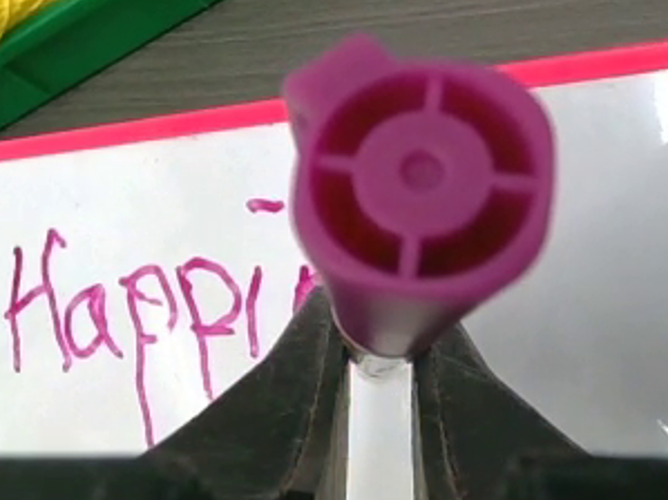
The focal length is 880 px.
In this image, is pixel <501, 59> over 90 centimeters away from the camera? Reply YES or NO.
NO

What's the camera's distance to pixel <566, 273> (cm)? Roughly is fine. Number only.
18

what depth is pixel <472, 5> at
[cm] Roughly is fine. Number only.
41

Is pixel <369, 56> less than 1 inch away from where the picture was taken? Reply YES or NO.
NO

